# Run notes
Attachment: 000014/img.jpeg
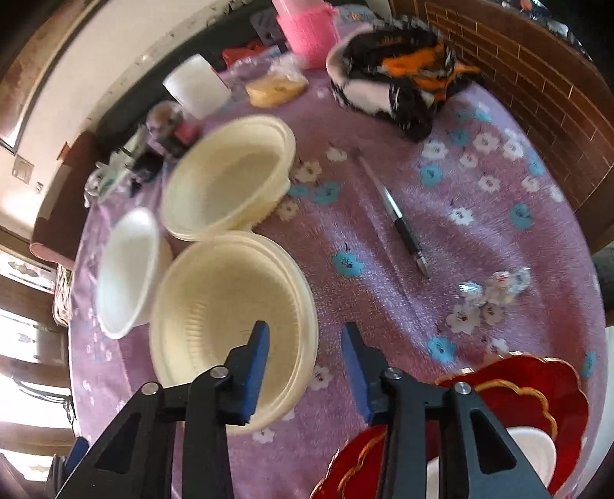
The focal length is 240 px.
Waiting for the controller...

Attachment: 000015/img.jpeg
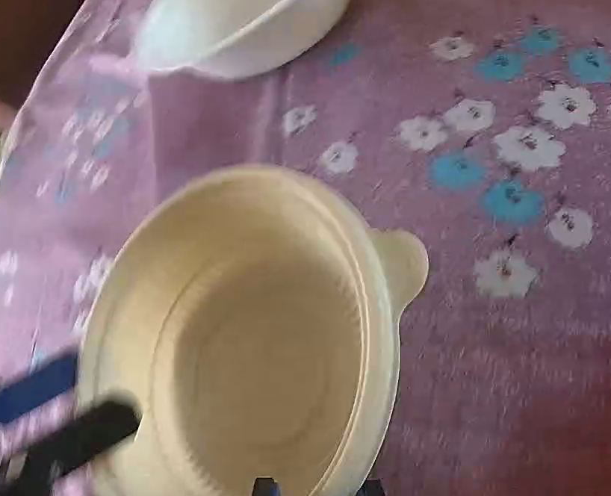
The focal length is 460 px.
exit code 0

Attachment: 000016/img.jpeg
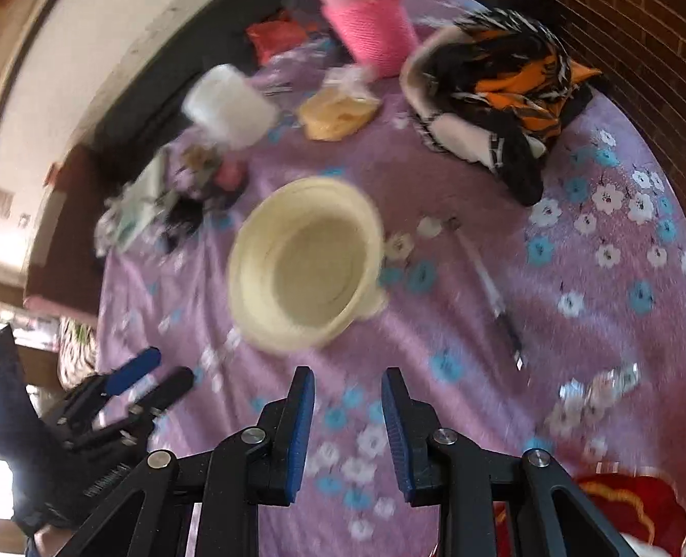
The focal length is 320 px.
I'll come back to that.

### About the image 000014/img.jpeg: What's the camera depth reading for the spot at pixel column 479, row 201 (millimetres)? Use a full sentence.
In camera coordinates, the spot at pixel column 479, row 201 has a depth of 156 millimetres.

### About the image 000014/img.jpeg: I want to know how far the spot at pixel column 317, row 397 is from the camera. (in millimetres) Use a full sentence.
From where the picture was taken, the spot at pixel column 317, row 397 is about 149 millimetres away.

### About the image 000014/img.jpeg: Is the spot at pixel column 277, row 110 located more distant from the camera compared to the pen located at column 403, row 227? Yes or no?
Yes

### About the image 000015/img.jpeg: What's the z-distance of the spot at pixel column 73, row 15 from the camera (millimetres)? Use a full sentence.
Seen from the camera, the spot at pixel column 73, row 15 lies at a depth of 1363 millimetres.

